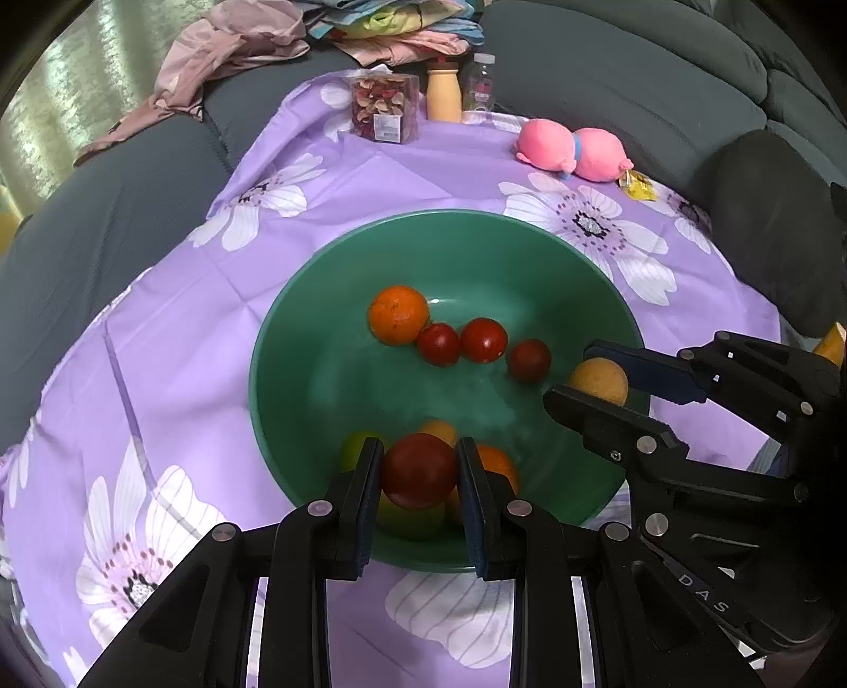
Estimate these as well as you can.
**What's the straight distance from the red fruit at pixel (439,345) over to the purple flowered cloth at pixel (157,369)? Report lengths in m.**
0.264 metres

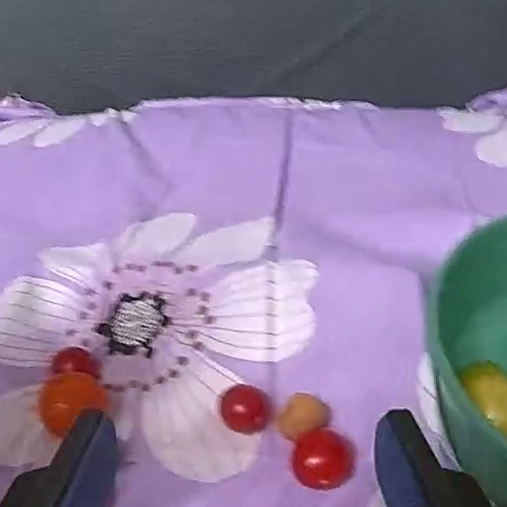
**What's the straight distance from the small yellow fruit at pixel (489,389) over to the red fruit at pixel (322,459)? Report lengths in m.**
0.088 metres

